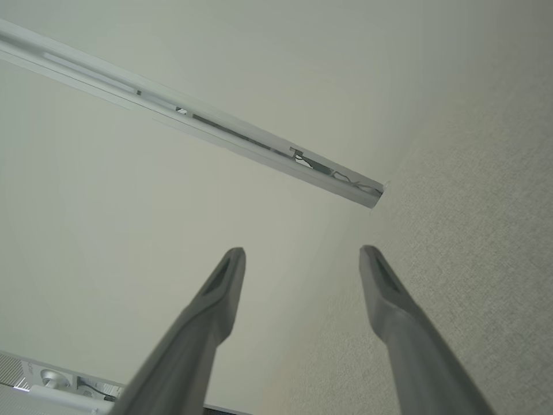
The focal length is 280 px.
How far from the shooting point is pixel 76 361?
1.033m

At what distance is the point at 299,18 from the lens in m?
0.601

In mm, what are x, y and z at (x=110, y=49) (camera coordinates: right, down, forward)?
(-356, -339, 655)

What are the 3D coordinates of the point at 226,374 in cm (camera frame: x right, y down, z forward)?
(-18.5, 61.6, 100.9)

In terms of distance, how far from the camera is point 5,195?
807mm

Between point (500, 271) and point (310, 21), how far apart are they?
1.983ft

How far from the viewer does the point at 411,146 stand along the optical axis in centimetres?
40.7

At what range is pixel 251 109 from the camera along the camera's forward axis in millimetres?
681

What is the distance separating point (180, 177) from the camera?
0.754 meters

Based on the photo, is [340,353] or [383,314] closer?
[383,314]

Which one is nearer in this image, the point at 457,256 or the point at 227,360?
the point at 457,256

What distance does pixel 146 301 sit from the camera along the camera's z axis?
91.0 centimetres

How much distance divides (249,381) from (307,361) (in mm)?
734

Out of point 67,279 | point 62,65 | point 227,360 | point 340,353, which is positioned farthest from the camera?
point 227,360

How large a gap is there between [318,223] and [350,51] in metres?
0.408

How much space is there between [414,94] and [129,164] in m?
0.706

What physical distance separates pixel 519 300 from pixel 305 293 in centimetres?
73.1

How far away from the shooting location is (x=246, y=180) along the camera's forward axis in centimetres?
74.3

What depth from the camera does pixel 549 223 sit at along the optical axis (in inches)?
6.23

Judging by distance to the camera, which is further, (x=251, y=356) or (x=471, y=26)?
(x=251, y=356)

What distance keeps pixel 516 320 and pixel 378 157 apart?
1.925ft

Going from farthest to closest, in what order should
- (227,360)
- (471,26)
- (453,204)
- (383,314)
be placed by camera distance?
(227,360) → (471,26) → (453,204) → (383,314)

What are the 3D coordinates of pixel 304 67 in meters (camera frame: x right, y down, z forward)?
(0.061, -0.303, 0.635)
